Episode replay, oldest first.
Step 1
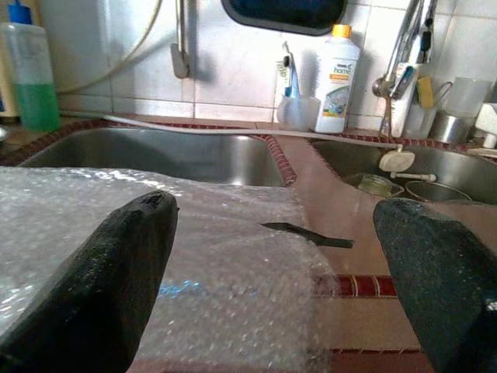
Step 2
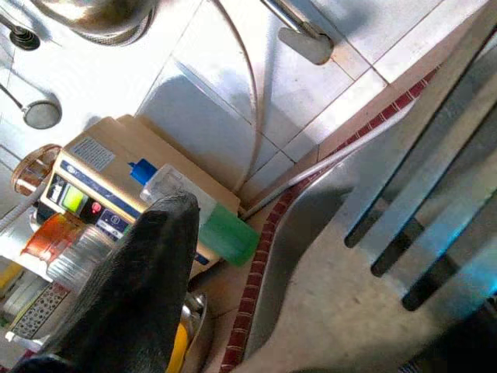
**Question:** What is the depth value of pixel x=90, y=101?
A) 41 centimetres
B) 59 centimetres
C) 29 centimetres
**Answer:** B)

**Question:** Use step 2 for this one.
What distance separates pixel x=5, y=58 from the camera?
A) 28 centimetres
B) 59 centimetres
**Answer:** B)

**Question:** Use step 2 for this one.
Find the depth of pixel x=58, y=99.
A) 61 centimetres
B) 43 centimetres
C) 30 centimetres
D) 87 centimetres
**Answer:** A)

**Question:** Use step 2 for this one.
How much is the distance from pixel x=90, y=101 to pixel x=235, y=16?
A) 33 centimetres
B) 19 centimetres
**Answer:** A)

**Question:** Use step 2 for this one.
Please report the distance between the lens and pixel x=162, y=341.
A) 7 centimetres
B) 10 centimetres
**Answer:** A)

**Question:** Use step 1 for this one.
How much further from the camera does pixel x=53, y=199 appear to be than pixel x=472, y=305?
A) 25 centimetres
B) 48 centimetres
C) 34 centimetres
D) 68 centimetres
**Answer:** A)

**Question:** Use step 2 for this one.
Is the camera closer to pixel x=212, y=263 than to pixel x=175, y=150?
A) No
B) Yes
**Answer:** B)

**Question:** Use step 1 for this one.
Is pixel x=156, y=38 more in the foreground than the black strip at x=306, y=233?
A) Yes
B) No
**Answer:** B)

